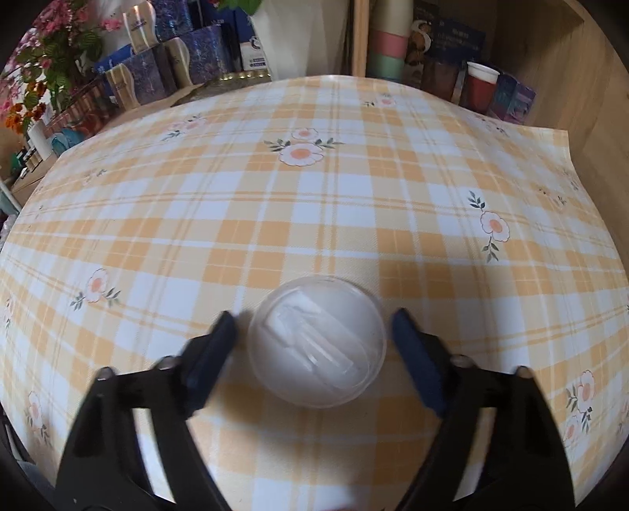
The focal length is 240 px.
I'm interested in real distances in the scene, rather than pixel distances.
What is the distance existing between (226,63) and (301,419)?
0.69 meters

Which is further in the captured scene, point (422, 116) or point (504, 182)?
point (422, 116)

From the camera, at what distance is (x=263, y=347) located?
0.11 metres

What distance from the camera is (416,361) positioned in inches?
3.24

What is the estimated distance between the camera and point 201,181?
0.606 feet

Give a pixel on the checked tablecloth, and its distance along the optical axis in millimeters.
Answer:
(315, 204), 165 millimeters

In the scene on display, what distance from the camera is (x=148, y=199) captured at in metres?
0.18

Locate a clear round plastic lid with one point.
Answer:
(317, 341)

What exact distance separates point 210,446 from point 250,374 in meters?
0.05

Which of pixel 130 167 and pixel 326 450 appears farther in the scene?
pixel 130 167

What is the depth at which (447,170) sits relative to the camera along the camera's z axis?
0.627ft

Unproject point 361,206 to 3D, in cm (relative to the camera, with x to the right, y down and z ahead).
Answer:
(3.2, -3.1, 16.4)

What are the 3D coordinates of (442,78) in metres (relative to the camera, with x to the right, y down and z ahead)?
(0.234, -0.318, 0.313)

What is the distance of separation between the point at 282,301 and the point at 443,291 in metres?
0.09

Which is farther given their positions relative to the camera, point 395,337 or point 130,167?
point 130,167

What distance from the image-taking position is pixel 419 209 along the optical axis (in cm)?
16.3

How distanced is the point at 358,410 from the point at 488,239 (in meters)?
0.15

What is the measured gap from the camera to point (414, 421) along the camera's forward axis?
89 millimetres

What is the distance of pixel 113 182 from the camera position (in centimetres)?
20.1
